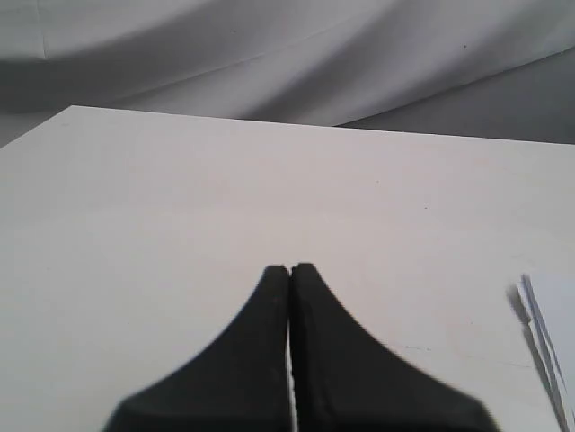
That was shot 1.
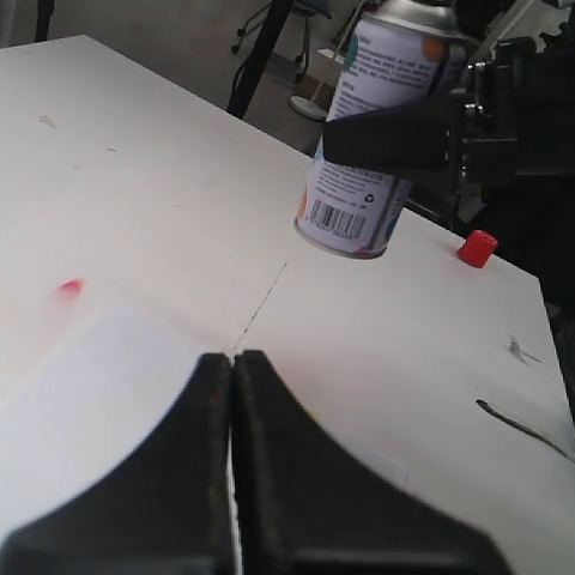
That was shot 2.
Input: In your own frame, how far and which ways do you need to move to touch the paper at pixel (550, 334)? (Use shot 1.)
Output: 0.195 meters right, 0.141 meters down and 0.175 meters forward
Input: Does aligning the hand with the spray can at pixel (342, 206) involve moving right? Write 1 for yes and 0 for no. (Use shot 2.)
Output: 1
